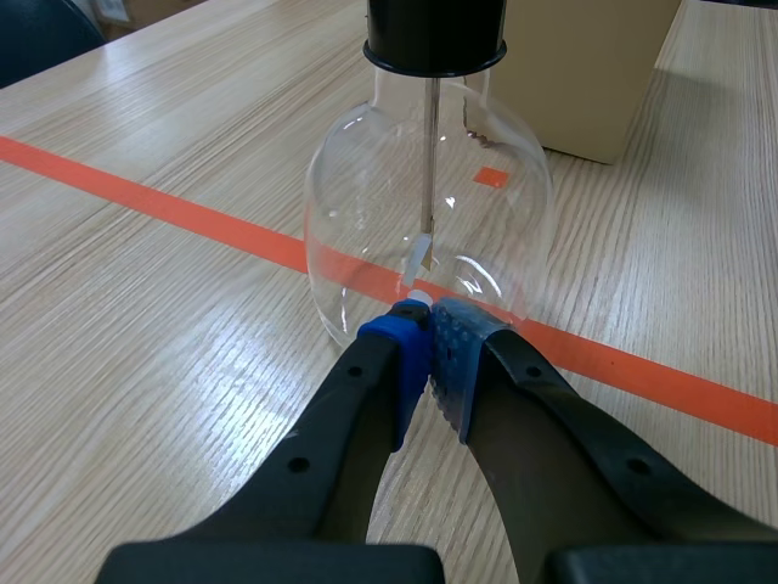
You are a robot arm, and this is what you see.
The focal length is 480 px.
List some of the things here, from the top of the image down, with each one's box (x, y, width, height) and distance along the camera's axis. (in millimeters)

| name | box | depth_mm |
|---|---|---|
| cardboard box | [490, 0, 191, 163] | 271 |
| orange tape strip | [0, 136, 778, 309] | 187 |
| orange tape strip | [473, 167, 36, 22] | 146 |

